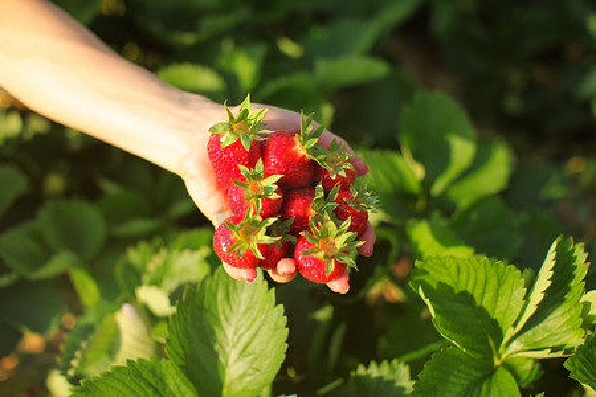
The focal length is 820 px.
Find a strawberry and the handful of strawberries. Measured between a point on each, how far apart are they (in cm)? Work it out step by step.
Strawberry: pixel (236, 143), depth ≈ 40.9 cm
Handful of strawberries: pixel (286, 197), depth ≈ 41.3 cm
Offset across the image ≈ 3.7 cm
Depth offset = 41.3 - 40.9 = 0.4 cm
Straight-line distance = sqrt(offset across the image^2 + depth offset^2) = sqrt(3.7^2 + 0.4^2) = 3.7 cm
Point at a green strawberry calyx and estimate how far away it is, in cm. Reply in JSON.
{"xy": [331, 242], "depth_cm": 39.0}
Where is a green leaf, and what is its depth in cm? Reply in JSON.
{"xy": [552, 305], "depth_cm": 40.7}
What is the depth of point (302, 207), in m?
0.406
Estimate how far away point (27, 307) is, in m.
0.593
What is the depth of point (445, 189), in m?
0.564
